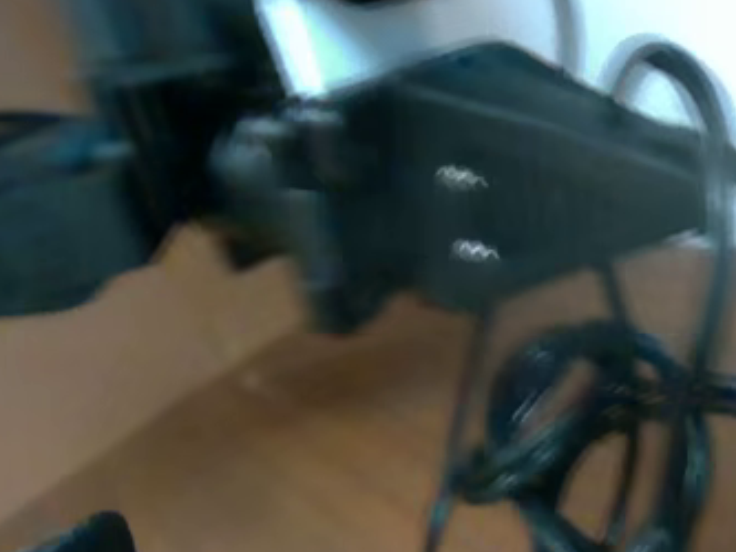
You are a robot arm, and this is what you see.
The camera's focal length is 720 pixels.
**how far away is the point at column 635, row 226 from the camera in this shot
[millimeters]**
165

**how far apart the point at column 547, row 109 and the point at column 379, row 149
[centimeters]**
4.4

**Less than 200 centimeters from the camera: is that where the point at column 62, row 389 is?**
yes

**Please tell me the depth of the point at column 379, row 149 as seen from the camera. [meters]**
0.189

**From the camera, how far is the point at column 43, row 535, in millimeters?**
862

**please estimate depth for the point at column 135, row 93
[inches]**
9.6

